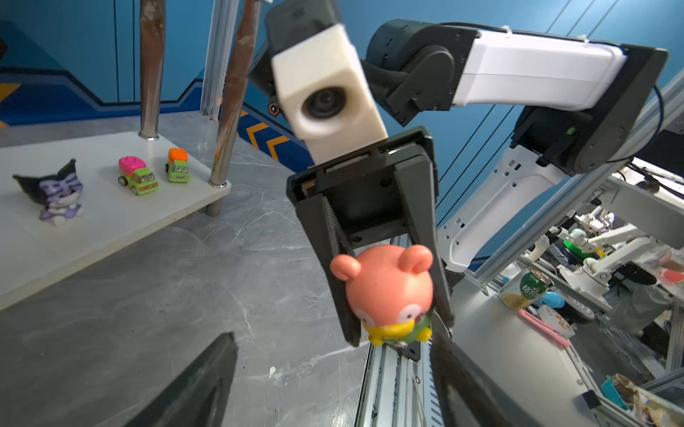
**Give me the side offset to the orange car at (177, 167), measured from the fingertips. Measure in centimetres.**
23.9 cm to the left

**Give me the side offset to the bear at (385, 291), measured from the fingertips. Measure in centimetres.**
2.3 cm to the right

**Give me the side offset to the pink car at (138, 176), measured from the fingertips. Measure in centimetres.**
26.1 cm to the left

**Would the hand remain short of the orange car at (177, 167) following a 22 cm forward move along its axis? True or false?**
True

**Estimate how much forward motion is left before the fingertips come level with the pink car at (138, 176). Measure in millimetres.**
About 251 mm

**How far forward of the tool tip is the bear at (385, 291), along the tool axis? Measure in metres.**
About 0.015 m

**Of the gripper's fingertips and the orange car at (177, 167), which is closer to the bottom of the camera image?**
The gripper's fingertips

